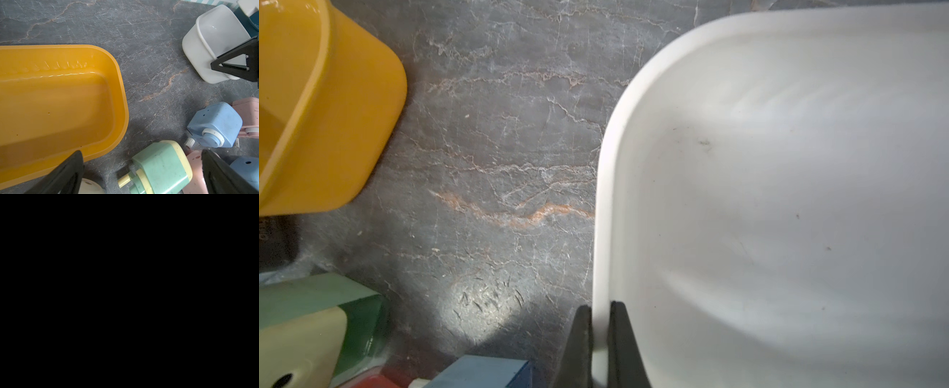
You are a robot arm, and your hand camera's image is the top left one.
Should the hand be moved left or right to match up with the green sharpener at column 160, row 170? Right
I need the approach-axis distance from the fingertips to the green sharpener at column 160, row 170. 0.032 m
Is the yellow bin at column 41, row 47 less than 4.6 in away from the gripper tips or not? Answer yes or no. No
